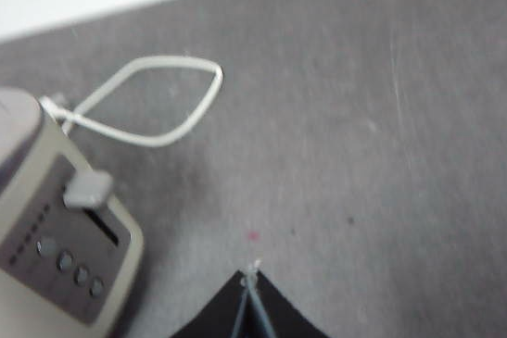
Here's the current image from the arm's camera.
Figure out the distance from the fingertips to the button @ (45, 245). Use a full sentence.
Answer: Measured at the fingertips, my distance to the button @ (45, 245) is 18.3 cm.
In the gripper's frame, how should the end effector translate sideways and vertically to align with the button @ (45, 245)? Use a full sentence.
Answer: The sideways and vertical offset from the gripper's axis to the button @ (45, 245) is 13.1 cm left and 5.0 cm down.
